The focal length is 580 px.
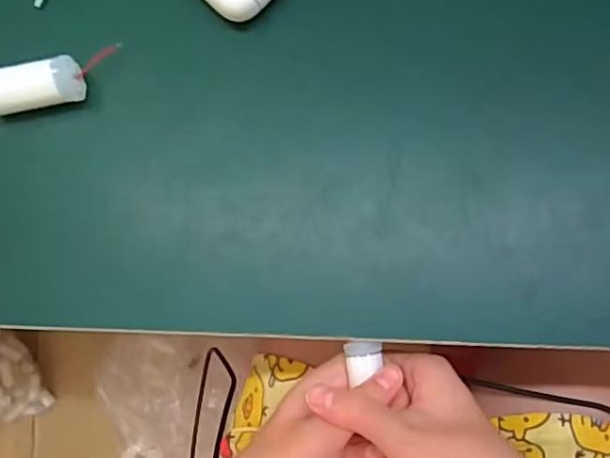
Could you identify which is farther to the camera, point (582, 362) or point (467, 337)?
point (582, 362)

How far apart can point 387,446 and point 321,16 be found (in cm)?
21.7

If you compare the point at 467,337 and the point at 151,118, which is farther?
the point at 151,118

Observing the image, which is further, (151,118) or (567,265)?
(151,118)

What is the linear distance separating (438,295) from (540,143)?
0.092 meters

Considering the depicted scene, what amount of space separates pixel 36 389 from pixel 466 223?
97.5 cm

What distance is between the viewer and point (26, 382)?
3.359 ft

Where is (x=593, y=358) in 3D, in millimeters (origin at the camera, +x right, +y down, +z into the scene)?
(252, 113, 475)

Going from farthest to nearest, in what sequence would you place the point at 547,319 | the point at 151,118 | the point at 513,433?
1. the point at 513,433
2. the point at 151,118
3. the point at 547,319

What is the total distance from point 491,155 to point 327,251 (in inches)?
3.83

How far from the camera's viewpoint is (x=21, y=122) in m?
0.327

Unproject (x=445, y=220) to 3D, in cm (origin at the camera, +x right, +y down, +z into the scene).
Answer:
(7.3, -0.3, 29.8)

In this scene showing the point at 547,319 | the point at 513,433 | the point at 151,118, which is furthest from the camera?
the point at 513,433

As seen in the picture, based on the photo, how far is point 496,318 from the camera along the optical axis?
0.946 ft

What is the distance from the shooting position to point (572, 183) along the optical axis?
0.957 feet

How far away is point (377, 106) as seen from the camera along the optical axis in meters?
0.304

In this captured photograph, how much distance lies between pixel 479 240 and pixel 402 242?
1.56 inches

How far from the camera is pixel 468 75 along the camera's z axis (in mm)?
303

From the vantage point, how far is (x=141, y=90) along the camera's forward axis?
322 mm

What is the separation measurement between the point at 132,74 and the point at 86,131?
0.039 m

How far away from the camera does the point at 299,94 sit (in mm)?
309

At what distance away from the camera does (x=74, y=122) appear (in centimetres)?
32.5

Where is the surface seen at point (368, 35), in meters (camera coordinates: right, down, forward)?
(0.033, -0.094, 0.309)
